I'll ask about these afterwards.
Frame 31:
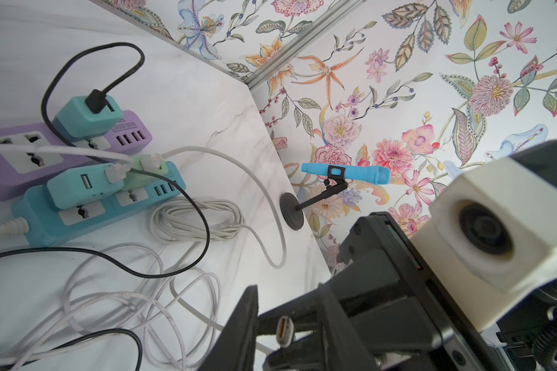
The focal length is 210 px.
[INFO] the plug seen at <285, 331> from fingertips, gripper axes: Left by 0.1 centimetres; down by 1.2 centimetres; back by 0.7 centimetres
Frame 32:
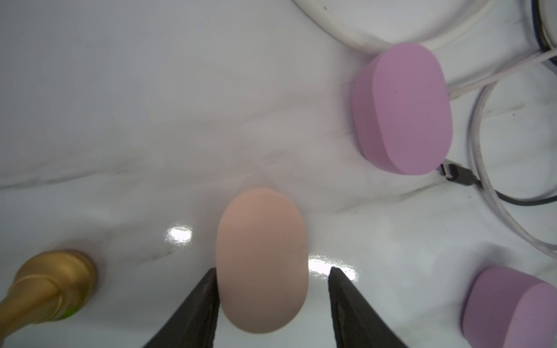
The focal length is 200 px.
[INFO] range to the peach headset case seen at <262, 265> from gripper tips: 1.8 centimetres
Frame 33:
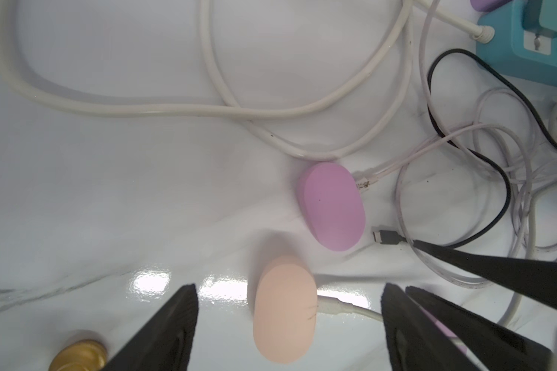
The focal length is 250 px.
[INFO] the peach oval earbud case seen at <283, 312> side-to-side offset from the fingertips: Left by 0.5 centimetres
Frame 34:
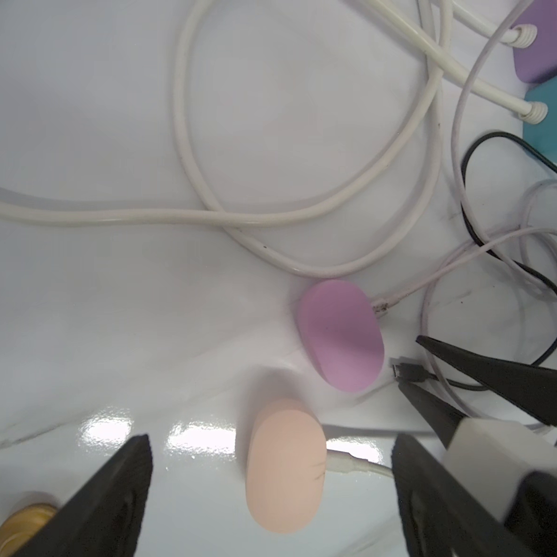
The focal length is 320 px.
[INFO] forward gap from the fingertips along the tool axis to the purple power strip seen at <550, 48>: 19.2 centimetres
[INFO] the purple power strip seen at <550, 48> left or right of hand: Right
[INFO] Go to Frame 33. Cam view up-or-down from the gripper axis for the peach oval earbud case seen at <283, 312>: Down
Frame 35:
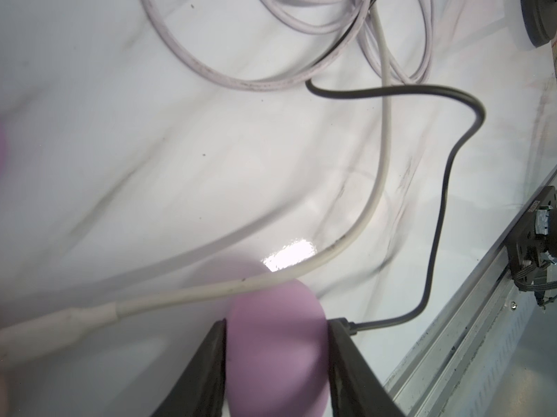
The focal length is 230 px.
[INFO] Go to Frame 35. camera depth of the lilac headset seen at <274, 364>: 7.7 centimetres
